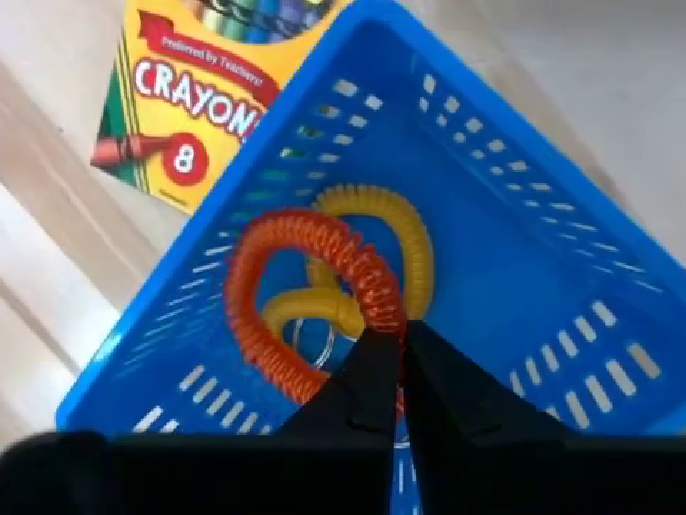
the blue tray seen at 639,309 depth (from camera): 120 millimetres
the crayon box seen at 205,86 depth (from camera): 151 millimetres
the spot at pixel 448,291 depth (from camera): 159 millimetres
